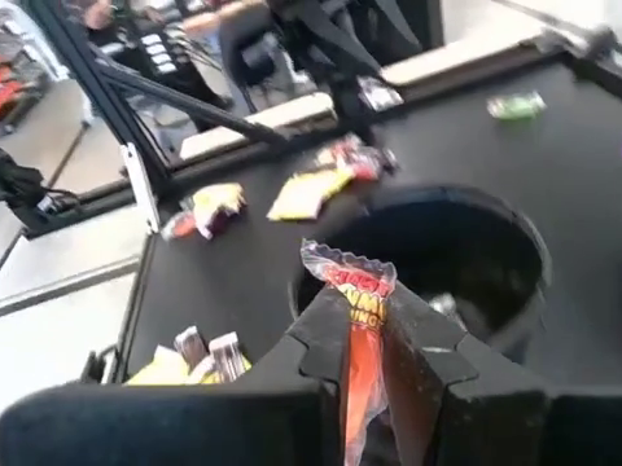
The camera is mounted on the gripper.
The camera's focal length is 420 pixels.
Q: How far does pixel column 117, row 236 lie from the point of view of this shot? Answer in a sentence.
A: The estimated depth of pixel column 117, row 236 from the camera is 226.2 centimeters.
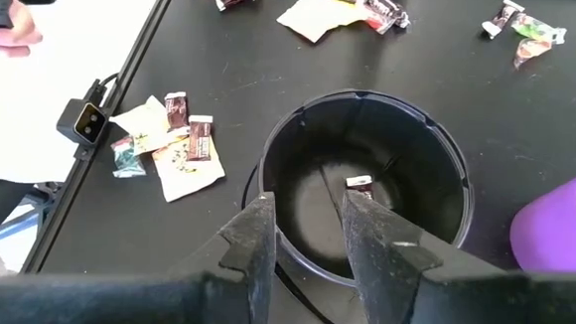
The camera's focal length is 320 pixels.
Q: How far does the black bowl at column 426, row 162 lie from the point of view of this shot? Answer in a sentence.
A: The estimated depth of the black bowl at column 426, row 162 from the camera is 32.9 centimeters.
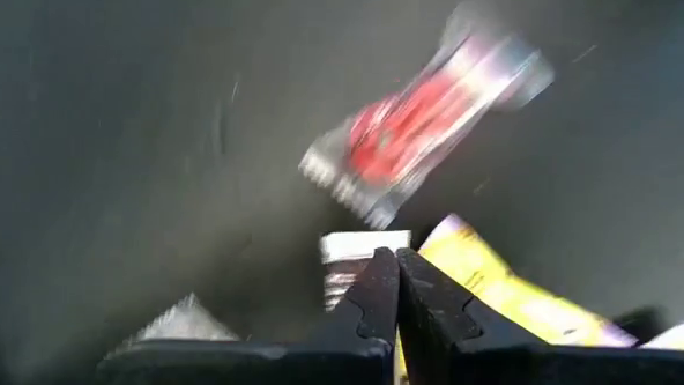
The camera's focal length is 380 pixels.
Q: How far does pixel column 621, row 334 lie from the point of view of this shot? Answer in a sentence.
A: The estimated depth of pixel column 621, row 334 from the camera is 13.0 centimeters.
